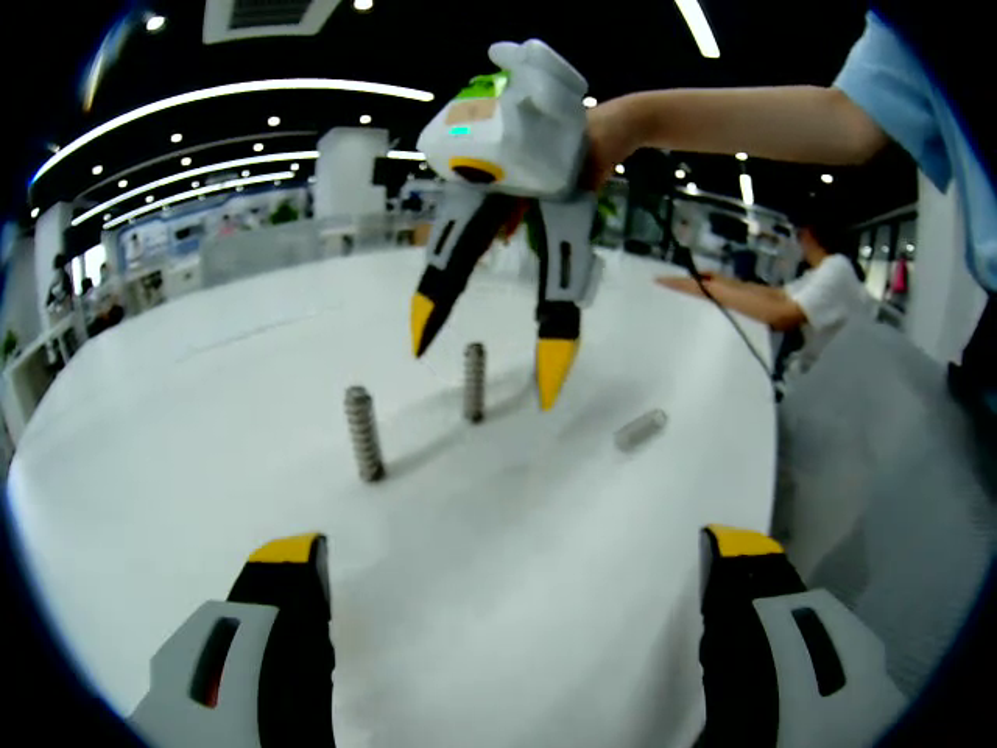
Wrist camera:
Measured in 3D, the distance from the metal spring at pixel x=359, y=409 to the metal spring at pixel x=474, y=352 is 8.4 centimeters.
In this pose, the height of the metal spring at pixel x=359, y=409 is 5.7 centimeters.
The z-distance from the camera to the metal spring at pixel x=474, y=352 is 21.0 centimeters.
